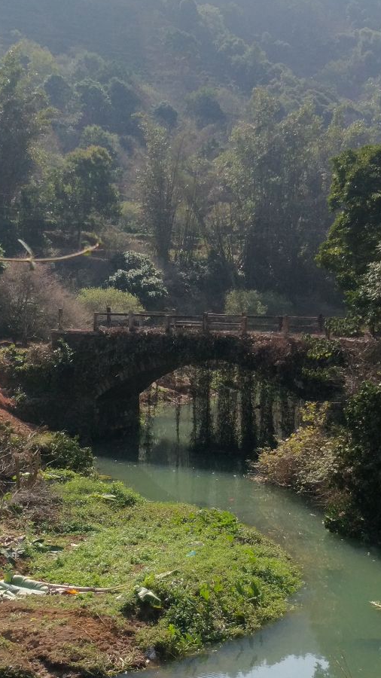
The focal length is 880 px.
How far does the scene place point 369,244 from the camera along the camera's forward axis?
2926 centimetres

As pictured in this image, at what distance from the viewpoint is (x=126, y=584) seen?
14251 mm

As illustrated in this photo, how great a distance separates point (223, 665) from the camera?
12.2 metres

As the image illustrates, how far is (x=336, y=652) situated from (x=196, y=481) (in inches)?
556

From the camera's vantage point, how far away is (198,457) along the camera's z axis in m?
30.6

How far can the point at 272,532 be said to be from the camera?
20.1 meters

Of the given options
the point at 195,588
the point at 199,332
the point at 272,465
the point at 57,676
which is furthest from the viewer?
the point at 199,332

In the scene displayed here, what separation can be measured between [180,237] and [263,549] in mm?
47801

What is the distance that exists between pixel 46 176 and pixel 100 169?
3.62 meters

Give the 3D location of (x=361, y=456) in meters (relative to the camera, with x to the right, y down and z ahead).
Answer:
(3.90, 2.66, 19.88)

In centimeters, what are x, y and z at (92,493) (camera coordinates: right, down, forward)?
(-238, 376, 2142)

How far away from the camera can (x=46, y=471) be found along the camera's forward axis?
23.0 m

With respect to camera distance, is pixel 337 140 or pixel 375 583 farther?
pixel 337 140

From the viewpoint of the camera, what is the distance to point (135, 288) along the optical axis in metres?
50.7

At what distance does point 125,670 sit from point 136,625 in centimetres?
119

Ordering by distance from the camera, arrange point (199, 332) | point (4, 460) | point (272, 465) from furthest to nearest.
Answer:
1. point (199, 332)
2. point (272, 465)
3. point (4, 460)

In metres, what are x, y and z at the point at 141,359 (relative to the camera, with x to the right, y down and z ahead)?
(-1.79, 0.75, 32.00)

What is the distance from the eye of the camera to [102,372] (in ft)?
106

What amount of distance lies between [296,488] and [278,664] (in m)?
11.6

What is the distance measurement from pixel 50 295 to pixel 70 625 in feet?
92.1

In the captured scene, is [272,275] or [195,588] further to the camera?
[272,275]

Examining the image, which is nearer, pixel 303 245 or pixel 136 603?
pixel 136 603

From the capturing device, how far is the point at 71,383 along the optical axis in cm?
3227
